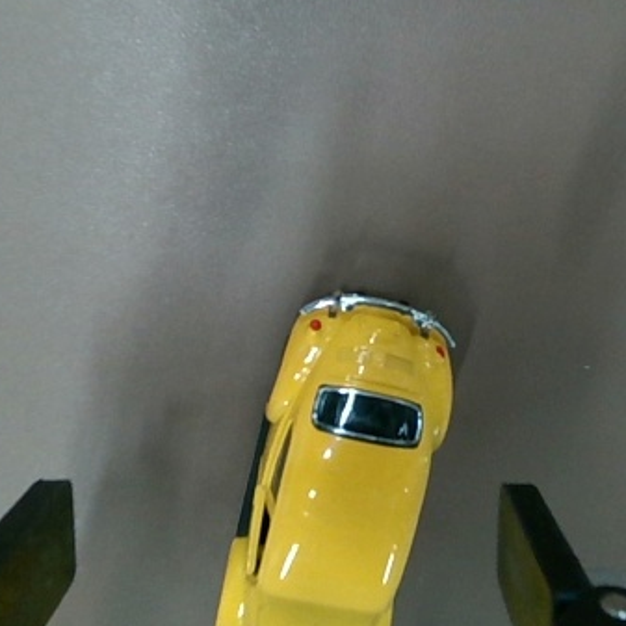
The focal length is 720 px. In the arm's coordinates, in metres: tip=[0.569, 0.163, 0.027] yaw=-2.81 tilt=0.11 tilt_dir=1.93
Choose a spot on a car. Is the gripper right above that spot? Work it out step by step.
Car: at (359, 407)
Where the gripper would land: (289, 497)
Error right in the picture ≈ 0.017 m
Error up in the picture ≈ 0.021 m
Picture right, in the arm's axes = (cos(yaw), sin(yaw)) = (cos(-2.81), sin(-2.81)) = (-0.946, -0.326)
Picture up, in the arm's axes = (-sin(yaw), cos(yaw)) = (0.326, -0.946)
Move = error right * picture right + error up * picture up = 0.017 * (-0.946, -0.326) + 0.021 * (0.326, -0.946) = (-0.009, -0.025) m
Target = tip + move = (0.569, 0.163) + (-0.009, -0.025) = (0.560, 0.138) m
Distance to move = sqrt((-0.009)^2 + (-0.025)^2) = 0.027 m
Lined up (within 0.02 m)? 0.027 >= 0.02, so no
